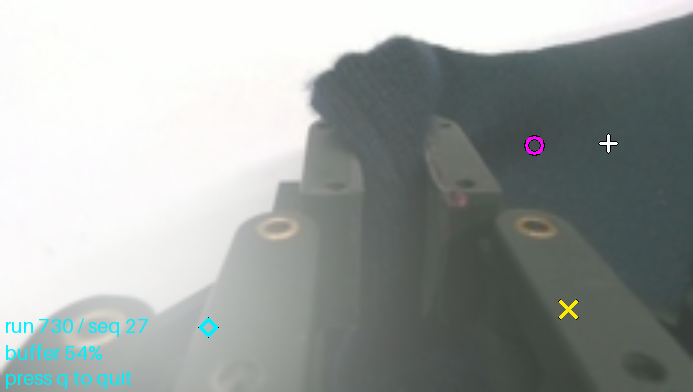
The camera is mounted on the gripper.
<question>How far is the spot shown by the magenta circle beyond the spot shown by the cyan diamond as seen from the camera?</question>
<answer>107 millimeters</answer>
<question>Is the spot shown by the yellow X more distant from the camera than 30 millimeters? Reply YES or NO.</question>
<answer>YES</answer>
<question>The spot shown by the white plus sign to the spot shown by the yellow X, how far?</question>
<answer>134 millimeters</answer>
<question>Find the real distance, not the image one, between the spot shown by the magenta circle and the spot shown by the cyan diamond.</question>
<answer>139 millimeters</answer>
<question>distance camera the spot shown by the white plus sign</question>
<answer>174 millimeters</answer>
